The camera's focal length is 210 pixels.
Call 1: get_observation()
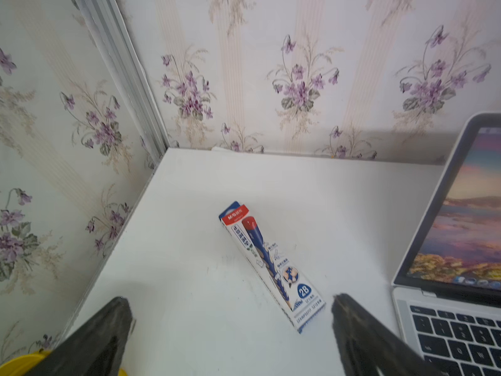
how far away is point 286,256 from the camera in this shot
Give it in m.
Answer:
0.313 meters
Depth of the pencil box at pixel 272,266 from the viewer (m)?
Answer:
0.304 meters
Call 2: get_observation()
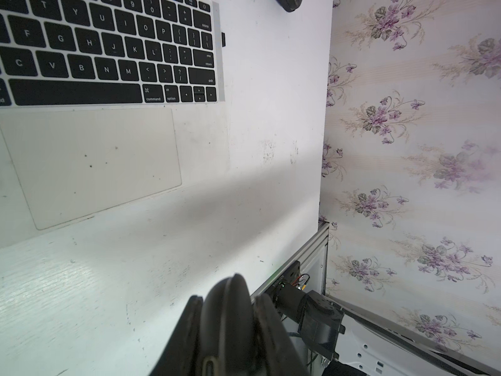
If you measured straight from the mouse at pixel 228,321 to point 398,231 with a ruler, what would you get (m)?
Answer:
0.724 meters
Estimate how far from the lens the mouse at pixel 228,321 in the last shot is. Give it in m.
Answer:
0.073 meters
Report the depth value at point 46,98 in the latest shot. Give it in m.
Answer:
0.149 meters
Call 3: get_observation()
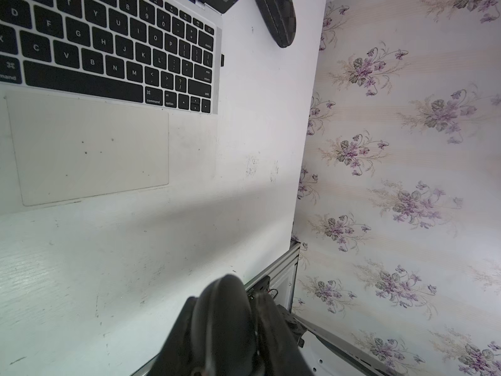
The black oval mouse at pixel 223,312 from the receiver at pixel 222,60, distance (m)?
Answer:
0.315 meters
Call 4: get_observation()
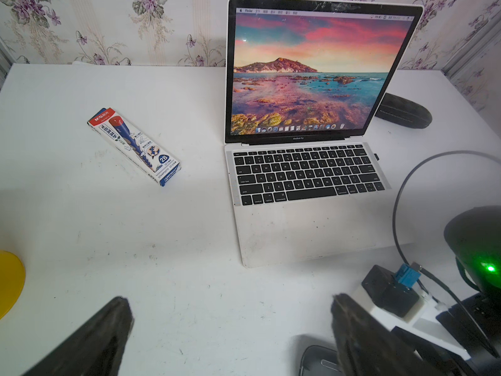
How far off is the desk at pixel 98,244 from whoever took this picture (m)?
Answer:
0.288 meters
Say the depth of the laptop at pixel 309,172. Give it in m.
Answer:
0.407 meters
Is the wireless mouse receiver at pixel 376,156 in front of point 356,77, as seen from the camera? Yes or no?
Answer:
no
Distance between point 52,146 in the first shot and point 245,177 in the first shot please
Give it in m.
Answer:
0.317 meters
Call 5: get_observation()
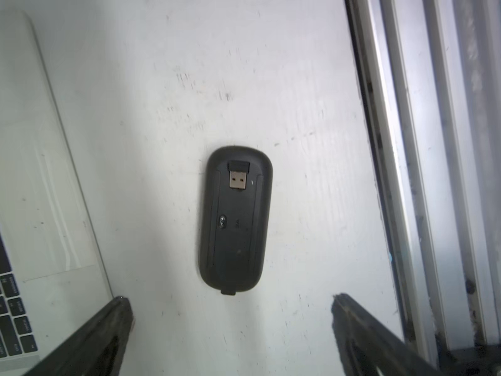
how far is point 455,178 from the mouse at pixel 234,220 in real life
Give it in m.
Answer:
0.180 meters
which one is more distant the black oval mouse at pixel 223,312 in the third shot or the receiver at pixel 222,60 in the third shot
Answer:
the receiver
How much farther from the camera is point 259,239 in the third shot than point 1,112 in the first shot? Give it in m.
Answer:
0.299 meters
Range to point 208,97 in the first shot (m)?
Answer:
0.437 meters
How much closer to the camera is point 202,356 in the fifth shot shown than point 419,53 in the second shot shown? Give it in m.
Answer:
0.322 meters
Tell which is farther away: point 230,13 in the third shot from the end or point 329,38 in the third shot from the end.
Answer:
point 329,38 in the third shot from the end
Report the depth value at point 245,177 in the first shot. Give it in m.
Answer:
0.434 meters
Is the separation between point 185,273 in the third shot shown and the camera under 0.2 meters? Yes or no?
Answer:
no
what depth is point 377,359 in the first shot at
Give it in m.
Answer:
0.073 meters
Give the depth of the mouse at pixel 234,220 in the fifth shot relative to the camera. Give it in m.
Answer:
0.163 meters
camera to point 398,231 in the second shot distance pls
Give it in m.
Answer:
0.651 meters
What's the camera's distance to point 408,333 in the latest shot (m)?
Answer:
0.205 meters
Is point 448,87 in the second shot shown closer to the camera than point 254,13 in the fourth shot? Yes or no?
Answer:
no
